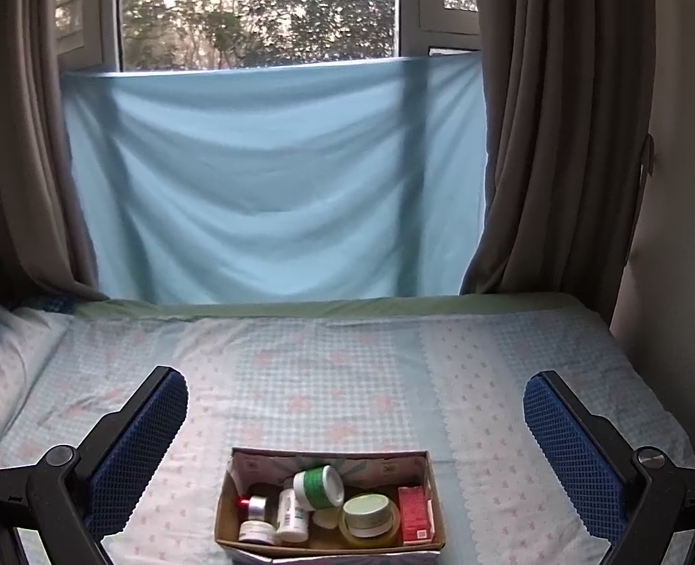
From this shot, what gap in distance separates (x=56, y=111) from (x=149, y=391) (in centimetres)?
118.1

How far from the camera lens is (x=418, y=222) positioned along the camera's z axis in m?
1.203

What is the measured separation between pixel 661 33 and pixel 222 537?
56.48 inches

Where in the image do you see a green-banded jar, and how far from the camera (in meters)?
(319, 485), 0.542 meters

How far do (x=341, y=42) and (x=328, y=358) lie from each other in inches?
32.66

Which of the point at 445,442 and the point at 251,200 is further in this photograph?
the point at 251,200

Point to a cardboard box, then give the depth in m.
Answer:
(332,560), 0.453 m

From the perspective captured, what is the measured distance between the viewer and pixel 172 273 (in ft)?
4.168

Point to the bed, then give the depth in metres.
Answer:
[488, 381], 0.811 metres

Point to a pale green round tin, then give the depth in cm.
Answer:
(371, 515), 50.3 cm

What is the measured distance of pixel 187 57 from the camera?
957 millimetres

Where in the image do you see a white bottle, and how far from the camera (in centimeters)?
(293, 517), 53.4 centimeters

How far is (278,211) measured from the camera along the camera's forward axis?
116.9 cm

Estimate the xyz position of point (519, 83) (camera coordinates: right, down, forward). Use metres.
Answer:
(0.393, -0.450, 0.773)

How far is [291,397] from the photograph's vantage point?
2.623ft

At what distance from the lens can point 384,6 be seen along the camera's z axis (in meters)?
0.911

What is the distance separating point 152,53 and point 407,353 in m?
1.095

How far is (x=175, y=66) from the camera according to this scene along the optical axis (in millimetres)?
967

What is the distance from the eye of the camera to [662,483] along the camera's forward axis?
0.057 meters

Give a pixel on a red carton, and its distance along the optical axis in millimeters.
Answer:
[414, 513], 539 millimeters

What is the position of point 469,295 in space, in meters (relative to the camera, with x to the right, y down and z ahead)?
(0.339, 0.037, 1.081)

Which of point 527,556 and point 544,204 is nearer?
point 527,556

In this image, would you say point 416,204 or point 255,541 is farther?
point 416,204
